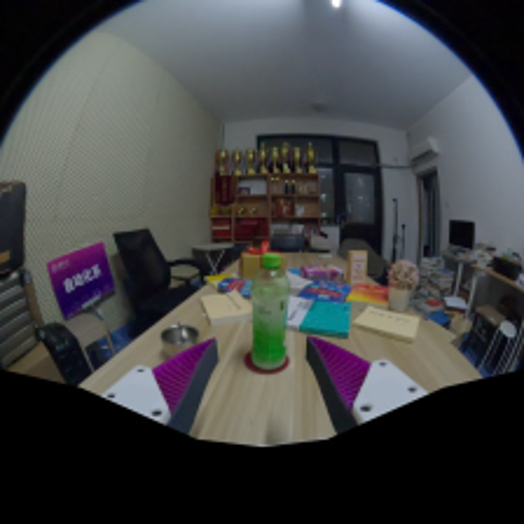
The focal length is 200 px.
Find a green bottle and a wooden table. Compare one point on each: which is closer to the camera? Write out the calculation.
Green bottle: at (270, 316), depth ≈ 30.8 cm
Wooden table: at (246, 403), depth ≈ 25.3 cm
Compare the depths: 25.3 < 30.8
Closer to the camera: wooden table
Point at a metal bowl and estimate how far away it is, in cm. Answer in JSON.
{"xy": [181, 338], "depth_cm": 34.6}
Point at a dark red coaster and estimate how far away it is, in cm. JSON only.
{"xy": [267, 370], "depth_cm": 33.5}
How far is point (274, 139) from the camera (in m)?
3.141
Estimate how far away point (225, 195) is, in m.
3.097
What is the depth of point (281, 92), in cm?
216.1
